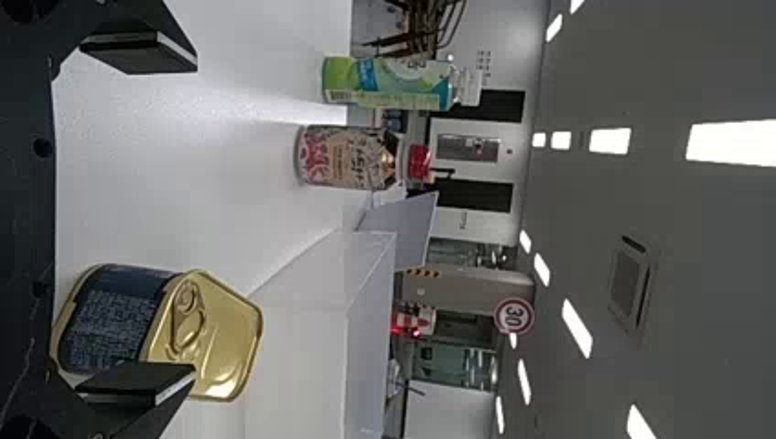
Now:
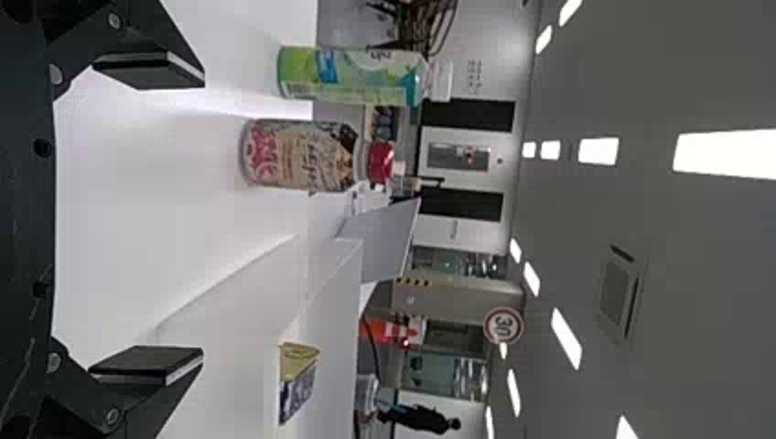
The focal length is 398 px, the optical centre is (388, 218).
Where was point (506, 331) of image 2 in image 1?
[516, 322]
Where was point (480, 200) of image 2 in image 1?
[489, 191]
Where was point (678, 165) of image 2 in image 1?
[691, 154]
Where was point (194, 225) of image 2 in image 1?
[263, 222]
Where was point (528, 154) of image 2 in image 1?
[538, 144]
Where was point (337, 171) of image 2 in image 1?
[382, 171]
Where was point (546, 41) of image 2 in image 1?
[556, 28]
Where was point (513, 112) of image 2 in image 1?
[522, 102]
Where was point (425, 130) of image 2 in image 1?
[434, 122]
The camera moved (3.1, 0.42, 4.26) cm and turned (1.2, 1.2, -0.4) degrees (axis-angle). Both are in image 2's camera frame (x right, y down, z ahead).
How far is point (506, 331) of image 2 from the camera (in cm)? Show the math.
In image 1: (516, 322)
Lens distortion: small
With the camera's turn undone = (516, 322) rotated by (-1.2, -1.2, 0.4) degrees = (507, 331)
Disparity in x = 507 - 506 = 1 px, too small to triangulate
Estimated depth: about 470.2 cm
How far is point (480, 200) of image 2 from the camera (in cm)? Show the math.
In image 1: (489, 191)
Lens distortion: small
With the camera's turn undone = (489, 191) rotated by (-1.2, -1.2, 0.4) degrees = (480, 200)
Disparity in x = 480 - 480 = 0 px, too small to triangulate
Estimated depth: about 957.5 cm
